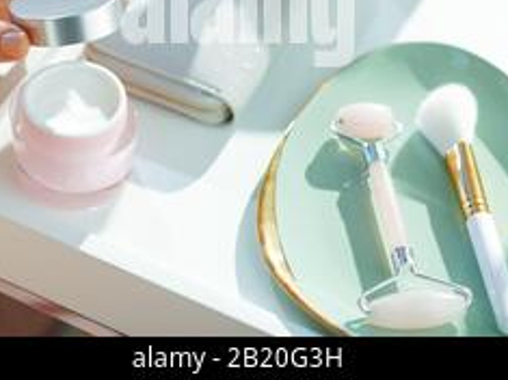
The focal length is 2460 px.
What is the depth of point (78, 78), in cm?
134.5
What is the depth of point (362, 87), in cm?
139.9
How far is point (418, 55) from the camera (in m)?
1.411
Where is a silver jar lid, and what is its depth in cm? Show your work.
Pixel: (70, 11)
Endpoints: (11, 20), (124, 5)
Size in the image = sqrt((124 - 11)^2 + (20 - 5)^2) = 114 px
True size: about 6.0 cm
Distance = focal length * true size / size in the image = 2460 * 6.0 / 114 = 129.5 cm
